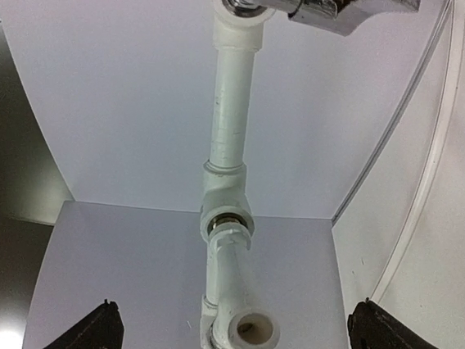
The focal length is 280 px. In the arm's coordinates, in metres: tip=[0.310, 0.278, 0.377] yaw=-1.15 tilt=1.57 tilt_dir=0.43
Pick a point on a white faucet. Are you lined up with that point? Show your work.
White faucet: at (240, 312)
Spot straight below the gripper: right of the image
Offset right in the image ≈ -0.016 m
Offset up in the image ≈ 0.016 m
Image right, in the arm's axes = (cos(yaw), sin(yaw)) = (cos(-1.15), sin(-1.15)) = (0.408, -0.913)
Image up, in the arm's axes = (-sin(yaw), cos(yaw)) = (0.913, 0.408)
Move = offset right × image right + offset up × image up = -0.016 × (0.408, -0.913) + 0.016 × (0.913, 0.408) = (0.008, 0.021) m
New position = tip + move = (0.310, 0.278) + (0.008, 0.021) = (0.318, 0.299) m
Length of the move = √(0.008² + 0.021²) = 0.022 m
Lined up (within 0.02 m)? 0.022 ≥ 0.02, so no
